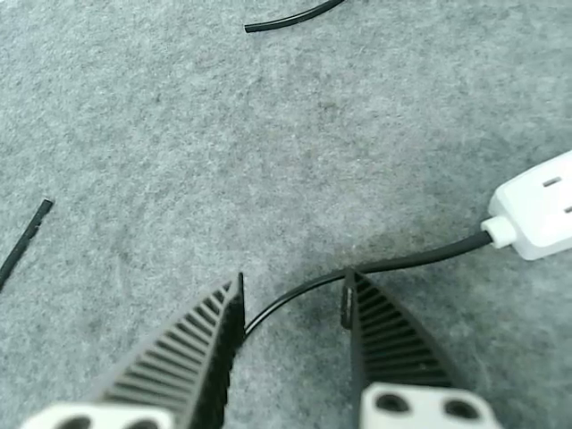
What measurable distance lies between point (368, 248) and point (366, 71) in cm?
10.3

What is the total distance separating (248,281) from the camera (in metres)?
0.186

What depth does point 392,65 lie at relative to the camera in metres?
0.218

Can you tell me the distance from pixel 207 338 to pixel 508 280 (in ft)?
0.408

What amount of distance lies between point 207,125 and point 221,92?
0.079ft

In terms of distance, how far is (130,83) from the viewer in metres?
0.266

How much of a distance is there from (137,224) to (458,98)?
17.7cm

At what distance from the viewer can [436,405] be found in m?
0.074

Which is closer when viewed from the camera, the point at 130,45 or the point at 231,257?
the point at 231,257

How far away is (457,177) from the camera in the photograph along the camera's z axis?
182mm

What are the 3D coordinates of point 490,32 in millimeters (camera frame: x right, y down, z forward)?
(108, -96, 211)

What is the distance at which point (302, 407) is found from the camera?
15.8 centimetres

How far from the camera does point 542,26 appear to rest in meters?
0.204

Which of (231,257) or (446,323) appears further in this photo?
(231,257)

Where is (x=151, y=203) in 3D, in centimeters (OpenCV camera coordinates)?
(-7.2, -0.7, 21.9)

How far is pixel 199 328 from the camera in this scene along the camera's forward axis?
0.097 m

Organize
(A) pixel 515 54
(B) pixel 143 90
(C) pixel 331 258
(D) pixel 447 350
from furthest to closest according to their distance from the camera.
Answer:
1. (B) pixel 143 90
2. (A) pixel 515 54
3. (C) pixel 331 258
4. (D) pixel 447 350

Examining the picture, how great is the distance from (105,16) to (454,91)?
26.1 cm

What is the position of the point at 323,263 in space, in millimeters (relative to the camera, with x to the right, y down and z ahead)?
(18, 21, 180)

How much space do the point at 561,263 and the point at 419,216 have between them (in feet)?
0.182

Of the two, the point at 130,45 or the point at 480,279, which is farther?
the point at 130,45

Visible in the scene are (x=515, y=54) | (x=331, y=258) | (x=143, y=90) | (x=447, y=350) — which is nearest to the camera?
(x=447, y=350)

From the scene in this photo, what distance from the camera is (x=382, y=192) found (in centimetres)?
18.8
